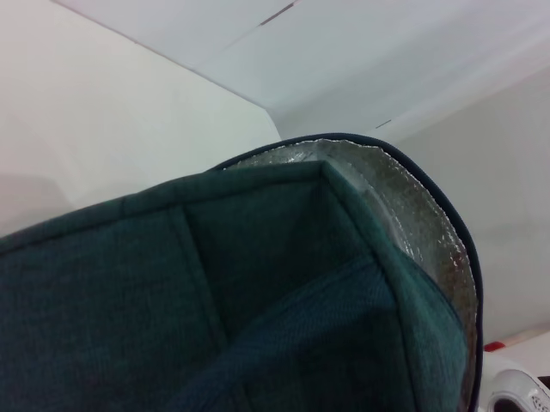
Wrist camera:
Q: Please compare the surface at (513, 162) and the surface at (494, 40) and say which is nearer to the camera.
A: the surface at (494, 40)
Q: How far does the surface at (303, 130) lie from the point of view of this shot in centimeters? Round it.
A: 97 centimeters
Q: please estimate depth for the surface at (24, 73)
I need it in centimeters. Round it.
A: 34 centimeters
